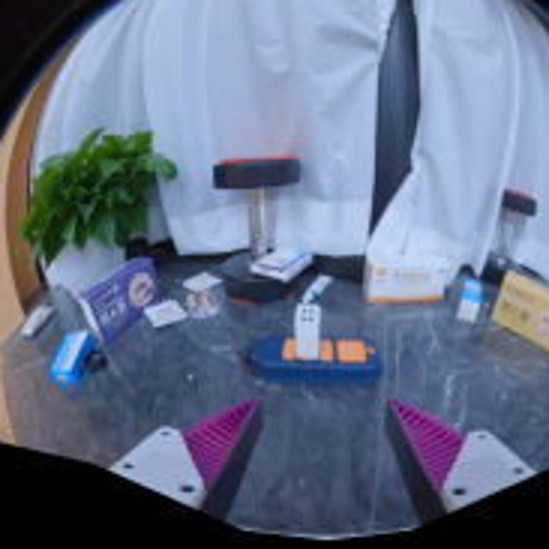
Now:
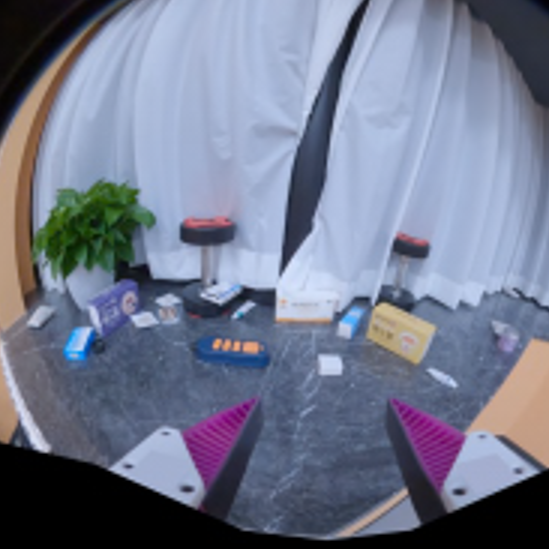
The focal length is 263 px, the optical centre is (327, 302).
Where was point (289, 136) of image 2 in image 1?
[368, 47]
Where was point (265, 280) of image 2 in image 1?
[349, 242]
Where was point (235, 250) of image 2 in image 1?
[299, 203]
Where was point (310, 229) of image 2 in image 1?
[409, 169]
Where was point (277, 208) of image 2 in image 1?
[362, 137]
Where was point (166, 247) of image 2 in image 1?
[195, 207]
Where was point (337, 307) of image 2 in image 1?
[447, 279]
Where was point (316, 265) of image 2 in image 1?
[419, 220]
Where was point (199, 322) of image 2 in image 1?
[251, 311]
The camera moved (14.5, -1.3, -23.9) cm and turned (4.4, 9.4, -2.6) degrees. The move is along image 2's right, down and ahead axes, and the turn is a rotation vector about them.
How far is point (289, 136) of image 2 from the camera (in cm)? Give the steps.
Same point in image 1: (368, 47)
Lens distortion: too large to triangulate
Depth ≈ 57.9 cm
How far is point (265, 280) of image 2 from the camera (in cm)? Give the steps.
Same point in image 1: (349, 242)
Lens distortion: small
Without the rotation = (349, 242) rotated by (-4.4, -9.4, 2.6) degrees = (308, 263)
Disparity in x = 308 - 265 = 43 px
Pixels from centre = 308 - 327 = -19 px
Depth = (focal length * move right - pixels from centre * move ahead) / disparity = (263 * 14.5 - (-19) * (-23.9)) / 43 = (3813.5 - 454.1) / 43 = 3359.4 / 43 = 78.1 cm
